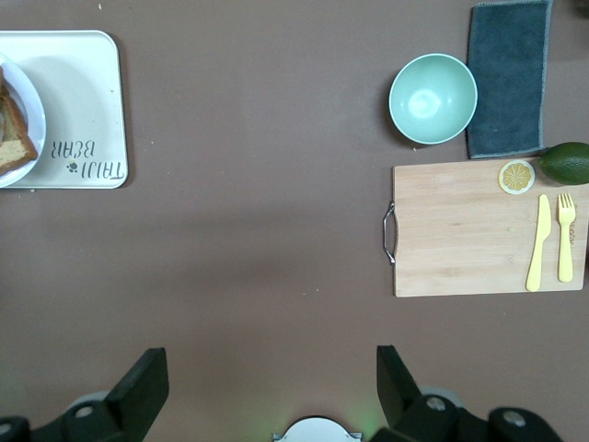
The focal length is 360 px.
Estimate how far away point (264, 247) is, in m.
0.652
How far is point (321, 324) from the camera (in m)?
0.673
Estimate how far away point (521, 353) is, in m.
0.660
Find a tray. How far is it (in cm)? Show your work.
Position in the image: (72, 68)
Opposite edges: (59, 31), (68, 187)
Apparent size = sqrt((68 - 59)^2 + (187 - 31)^2) = 156 px
True size: about 26.5 cm
Distance = focal length * true size / apparent size = 360 * 26.5 / 156 = 61.2 cm
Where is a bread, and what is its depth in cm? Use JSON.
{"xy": [17, 147], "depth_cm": 58.7}
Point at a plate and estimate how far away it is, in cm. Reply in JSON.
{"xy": [23, 92], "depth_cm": 57.9}
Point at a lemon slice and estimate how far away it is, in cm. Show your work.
Position in the image: (518, 174)
Opposite edges: (499, 177), (535, 177)
Apparent size = 535 - 499 = 36 px
True size: about 5.9 cm
Distance = focal length * true size / apparent size = 360 * 5.9 / 36 = 59.0 cm
